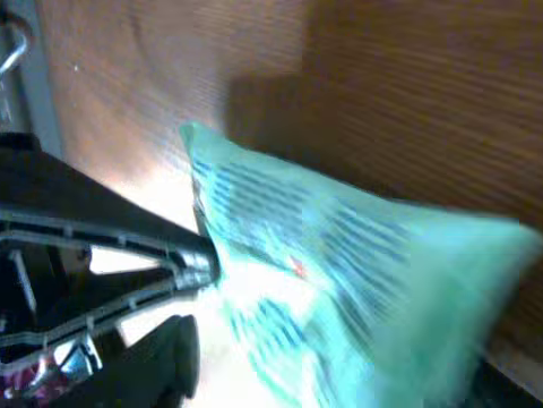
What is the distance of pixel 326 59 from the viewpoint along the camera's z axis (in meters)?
0.105

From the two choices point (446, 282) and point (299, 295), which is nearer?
point (446, 282)

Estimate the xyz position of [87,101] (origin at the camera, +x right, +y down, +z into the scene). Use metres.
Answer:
(-0.164, -0.092, 0.340)

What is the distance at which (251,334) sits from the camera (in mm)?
119

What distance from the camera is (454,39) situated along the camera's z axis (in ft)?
0.246

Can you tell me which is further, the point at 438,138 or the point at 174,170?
the point at 174,170

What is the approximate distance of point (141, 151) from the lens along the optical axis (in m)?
0.252

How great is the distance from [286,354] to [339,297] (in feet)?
0.091

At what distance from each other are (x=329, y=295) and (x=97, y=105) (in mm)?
291

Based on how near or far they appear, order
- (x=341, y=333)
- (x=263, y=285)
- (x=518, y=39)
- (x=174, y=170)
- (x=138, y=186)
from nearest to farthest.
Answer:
(x=518, y=39)
(x=341, y=333)
(x=263, y=285)
(x=174, y=170)
(x=138, y=186)

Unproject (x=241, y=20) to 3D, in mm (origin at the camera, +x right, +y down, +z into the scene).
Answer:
(-11, -66, 133)

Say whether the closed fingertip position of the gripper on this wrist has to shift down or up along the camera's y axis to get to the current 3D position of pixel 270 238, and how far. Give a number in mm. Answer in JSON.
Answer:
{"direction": "up", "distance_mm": 24}

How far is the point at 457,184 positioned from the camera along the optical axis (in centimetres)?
8.1

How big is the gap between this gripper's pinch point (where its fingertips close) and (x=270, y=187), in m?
0.042

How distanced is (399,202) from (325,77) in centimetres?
4.3

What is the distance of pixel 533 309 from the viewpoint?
0.074m

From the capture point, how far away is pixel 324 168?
11.5 centimetres

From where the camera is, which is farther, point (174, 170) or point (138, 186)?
point (138, 186)

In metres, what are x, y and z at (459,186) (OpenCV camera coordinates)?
(0.043, -0.004, 0.081)

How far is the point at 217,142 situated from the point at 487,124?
0.284 ft

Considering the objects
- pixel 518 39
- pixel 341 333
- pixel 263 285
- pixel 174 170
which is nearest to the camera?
pixel 518 39

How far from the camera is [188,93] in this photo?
18.0 centimetres

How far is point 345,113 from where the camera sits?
10.4 cm

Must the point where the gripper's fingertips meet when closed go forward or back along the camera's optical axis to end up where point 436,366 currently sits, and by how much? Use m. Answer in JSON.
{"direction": "back", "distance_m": 0.020}

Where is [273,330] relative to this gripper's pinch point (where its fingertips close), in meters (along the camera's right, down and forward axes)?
(-0.006, 0.004, 0.017)

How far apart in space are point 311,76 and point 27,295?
0.390 feet

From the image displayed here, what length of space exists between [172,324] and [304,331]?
37 millimetres
